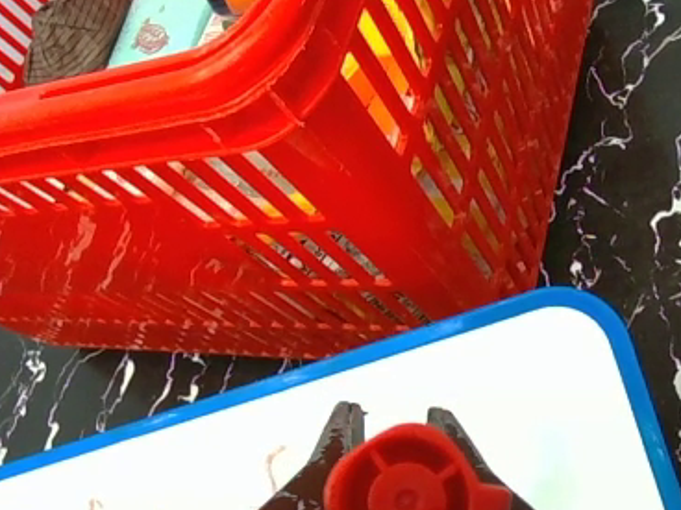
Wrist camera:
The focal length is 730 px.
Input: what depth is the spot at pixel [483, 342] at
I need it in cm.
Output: 20.5
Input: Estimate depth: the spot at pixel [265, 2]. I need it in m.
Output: 0.162
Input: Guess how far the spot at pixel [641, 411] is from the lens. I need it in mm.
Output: 186
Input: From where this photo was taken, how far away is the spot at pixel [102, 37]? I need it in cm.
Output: 50.4
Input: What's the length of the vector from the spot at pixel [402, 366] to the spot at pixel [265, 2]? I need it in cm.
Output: 10.7
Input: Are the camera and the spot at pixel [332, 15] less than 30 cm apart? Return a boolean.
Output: True
